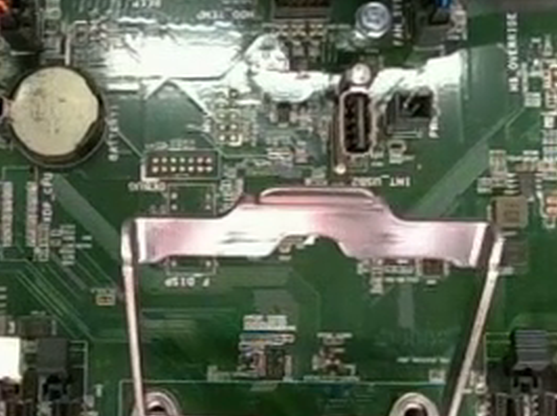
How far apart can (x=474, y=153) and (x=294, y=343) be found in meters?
0.058

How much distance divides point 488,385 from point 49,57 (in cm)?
12.2

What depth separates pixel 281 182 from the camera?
18.7 cm

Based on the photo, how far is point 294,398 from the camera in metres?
0.179

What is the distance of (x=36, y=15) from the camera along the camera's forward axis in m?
0.190

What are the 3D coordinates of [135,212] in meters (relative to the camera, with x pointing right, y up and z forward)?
(-0.032, -0.001, 0.184)

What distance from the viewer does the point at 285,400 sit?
178mm

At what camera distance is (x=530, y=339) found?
0.165 meters

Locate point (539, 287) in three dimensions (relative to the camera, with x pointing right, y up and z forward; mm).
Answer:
(56, -18, 186)

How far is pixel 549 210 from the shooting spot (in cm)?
18.9

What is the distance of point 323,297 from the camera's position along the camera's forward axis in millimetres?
183

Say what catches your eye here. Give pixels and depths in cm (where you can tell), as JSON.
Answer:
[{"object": "cpu cover", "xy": [315, 218]}, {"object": "green motherboard", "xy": [40, 299], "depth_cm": 17.9}]

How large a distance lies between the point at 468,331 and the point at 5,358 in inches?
3.83

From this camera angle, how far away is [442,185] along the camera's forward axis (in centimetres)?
18.8

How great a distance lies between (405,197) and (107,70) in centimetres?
7.2
